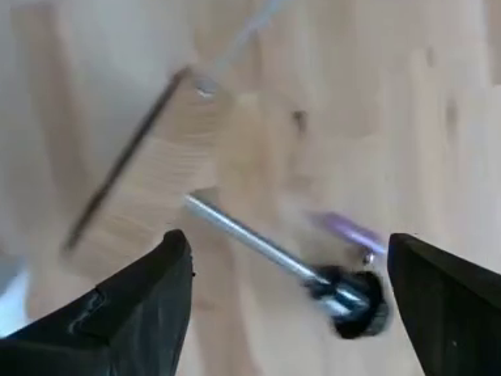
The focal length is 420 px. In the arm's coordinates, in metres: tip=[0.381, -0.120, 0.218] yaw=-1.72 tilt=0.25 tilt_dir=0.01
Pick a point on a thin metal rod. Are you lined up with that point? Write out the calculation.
Thin metal rod: pixel (202, 208)
Spot straight below the gripper: (282, 168)
Offset right in the image ≈ -0.063 m
Offset up in the image ≈ -0.033 m
Image right, in the arm's axes = (cos(yaw), sin(yaw)) = (cos(-1.72), sin(-1.72)) = (-0.149, -0.989)
Image up, in the arm's axes = (-sin(yaw), cos(yaw)) = (0.989, -0.149)
Move = offset right * image right + offset up * image up = -0.063 * (-0.149, -0.989) + (-0.033) * (0.989, -0.149) = (-0.023, 0.067) m
Target = tip + move = (0.381, -0.120) + (-0.023, 0.067) = (0.358, -0.053) m
Length of the move = sqrt((-0.023)^2 + 0.067^2) = 0.071 m
Lined up (within 0.02 m)? 0.071 >= 0.02, so no
